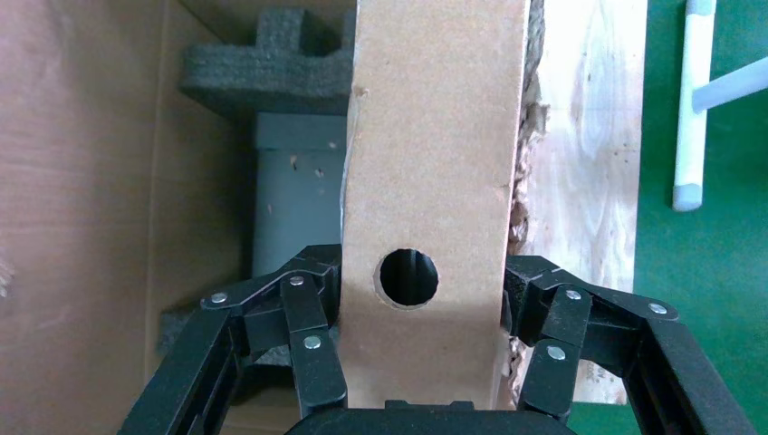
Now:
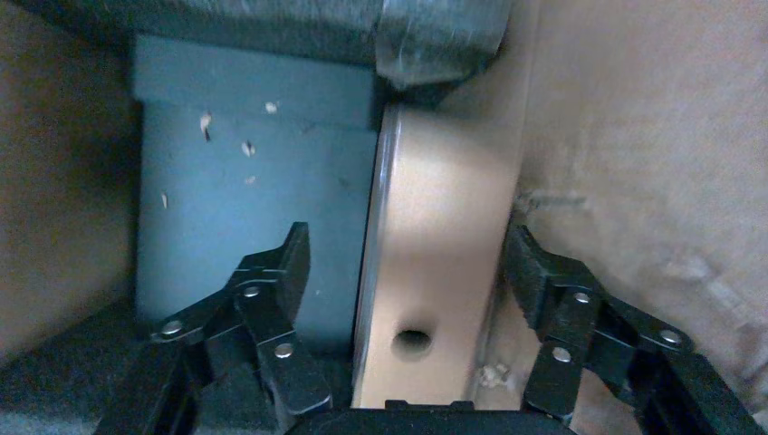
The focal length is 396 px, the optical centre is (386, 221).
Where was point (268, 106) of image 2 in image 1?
[331, 144]
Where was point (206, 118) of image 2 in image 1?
[294, 156]
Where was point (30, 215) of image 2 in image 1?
[201, 216]
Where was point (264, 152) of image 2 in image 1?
[329, 174]
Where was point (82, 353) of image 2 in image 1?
hidden
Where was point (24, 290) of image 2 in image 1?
[196, 259]
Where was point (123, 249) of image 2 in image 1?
[241, 246]
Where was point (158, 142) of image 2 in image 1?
[266, 173]
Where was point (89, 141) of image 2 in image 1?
[226, 176]
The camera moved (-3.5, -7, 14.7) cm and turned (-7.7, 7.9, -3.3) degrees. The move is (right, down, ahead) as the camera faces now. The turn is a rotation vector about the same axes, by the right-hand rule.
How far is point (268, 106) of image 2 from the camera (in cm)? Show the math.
In image 1: (331, 144)
Lens distortion: small
With the camera's turn undone = (331, 144) rotated by (7.7, -7.9, 3.3) degrees = (277, 79)
Parallax in y = 79 − 106 = -27 px
Pixels from centre = 79 − 221 = -142 px
Depth = (focal length × move down − pixels from centre × move ahead) ÷ parallax = (396 × (-7) − (-142) × 14.7) ÷ (-27) = (-2772 − (-2087.4)) ÷ (-27) = -684.6 ÷ (-27) = 25.4 cm
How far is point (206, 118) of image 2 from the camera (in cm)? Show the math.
In image 1: (294, 156)
Lens distortion: small
With the camera's turn undone = (294, 156) rotated by (7.7, -7.9, 3.3) degrees = (236, 88)
Parallax in x = 236 − 206 = 30 px
Pixels from centre = 236 − 386 = -150 px
Depth = (focal length × move right − pixels from centre × move ahead) ÷ parallax = (396 × (-3.5) − (-150) × 14.7) ÷ 30 = (-1386 − (-2205)) ÷ 30 = 819 ÷ 30 = 27.3 cm
